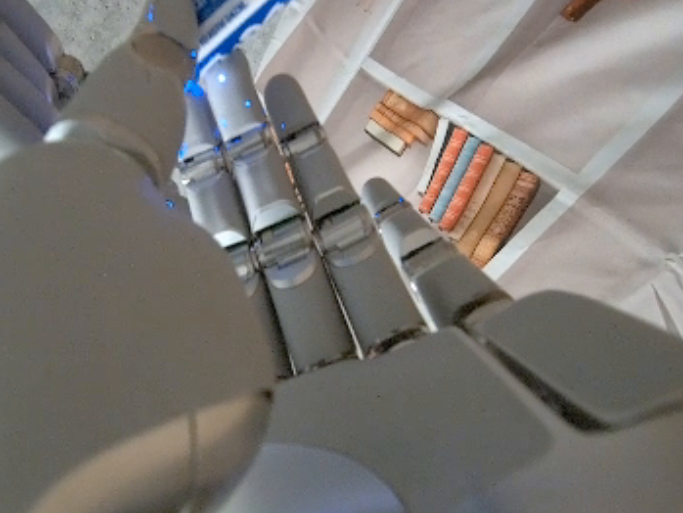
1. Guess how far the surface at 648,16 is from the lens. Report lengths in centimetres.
Around 46.4 centimetres.
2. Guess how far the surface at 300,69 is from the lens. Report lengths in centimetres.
Around 75.4 centimetres.
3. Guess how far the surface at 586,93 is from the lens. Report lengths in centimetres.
Around 48.3 centimetres.
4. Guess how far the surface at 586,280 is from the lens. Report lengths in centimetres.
Around 44.5 centimetres.
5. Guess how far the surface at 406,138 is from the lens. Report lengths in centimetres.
Around 59.1 centimetres.
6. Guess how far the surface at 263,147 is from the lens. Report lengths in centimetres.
Around 12.8 centimetres.
